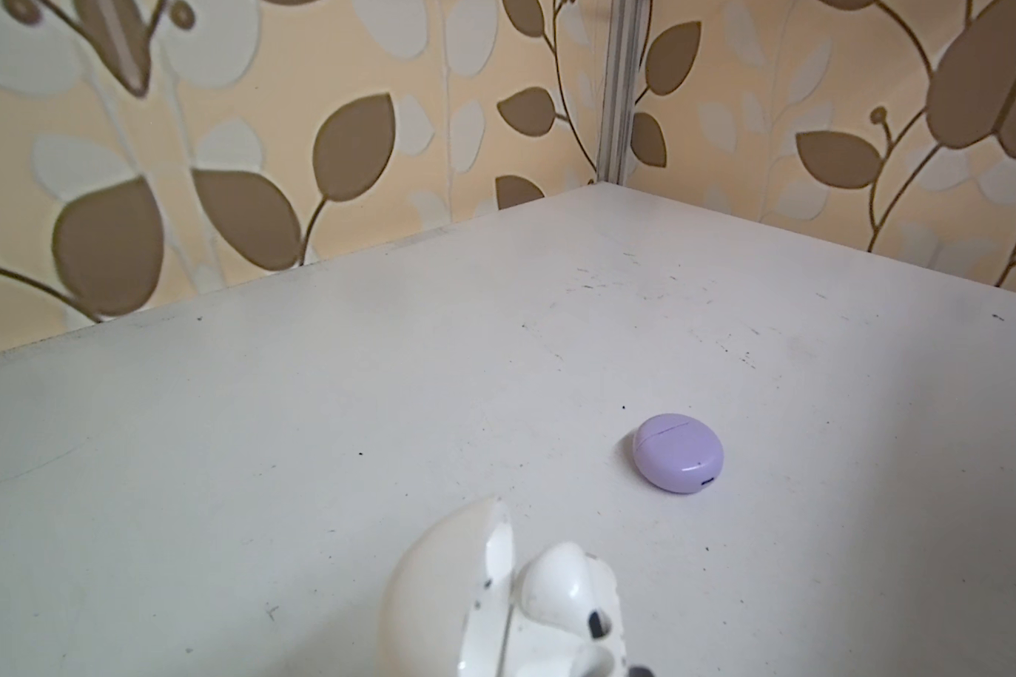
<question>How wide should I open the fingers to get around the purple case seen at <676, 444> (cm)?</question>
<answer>4.8</answer>
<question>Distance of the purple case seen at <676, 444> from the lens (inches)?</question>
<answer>10.6</answer>
